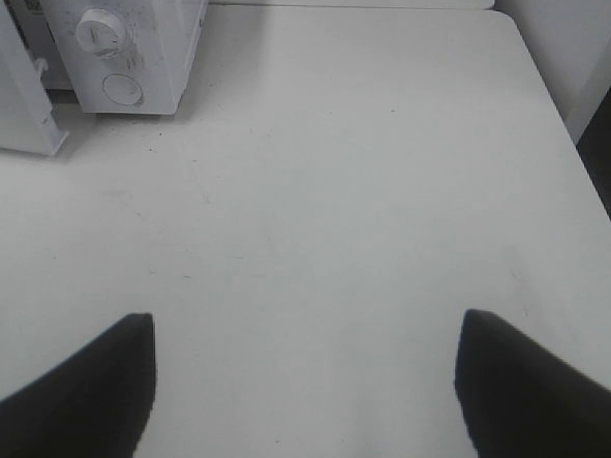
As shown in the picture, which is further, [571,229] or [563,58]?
[563,58]

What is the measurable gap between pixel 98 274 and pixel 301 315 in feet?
0.538

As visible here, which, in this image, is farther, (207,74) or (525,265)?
(207,74)

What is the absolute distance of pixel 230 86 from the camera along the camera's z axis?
0.569m

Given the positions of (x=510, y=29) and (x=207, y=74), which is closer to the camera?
(x=207, y=74)

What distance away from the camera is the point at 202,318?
1.270 feet

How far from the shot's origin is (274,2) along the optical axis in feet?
2.247

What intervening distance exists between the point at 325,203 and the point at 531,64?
1.097 ft

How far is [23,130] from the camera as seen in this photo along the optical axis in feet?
1.533

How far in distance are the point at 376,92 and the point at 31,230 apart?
36.8 centimetres

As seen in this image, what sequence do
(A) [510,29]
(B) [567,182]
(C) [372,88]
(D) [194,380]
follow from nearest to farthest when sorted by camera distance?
(D) [194,380], (B) [567,182], (C) [372,88], (A) [510,29]

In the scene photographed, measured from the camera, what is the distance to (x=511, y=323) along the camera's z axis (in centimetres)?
38.7

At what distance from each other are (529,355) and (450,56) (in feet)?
1.909

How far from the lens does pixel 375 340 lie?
0.377 meters

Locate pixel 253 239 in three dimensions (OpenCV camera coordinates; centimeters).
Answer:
(-4.4, 0.9, 43.5)

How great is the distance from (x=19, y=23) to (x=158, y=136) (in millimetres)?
149

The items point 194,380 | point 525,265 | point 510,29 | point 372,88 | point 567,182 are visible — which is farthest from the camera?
point 510,29

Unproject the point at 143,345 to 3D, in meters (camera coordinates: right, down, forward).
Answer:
(-0.034, 0.024, 0.109)

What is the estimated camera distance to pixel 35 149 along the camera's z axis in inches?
19.08

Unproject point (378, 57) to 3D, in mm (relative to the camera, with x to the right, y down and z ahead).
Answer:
(87, -205, 611)

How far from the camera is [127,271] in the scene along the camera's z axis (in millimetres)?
413

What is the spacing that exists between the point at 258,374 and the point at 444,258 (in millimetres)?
176

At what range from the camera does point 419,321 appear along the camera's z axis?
38.7 centimetres
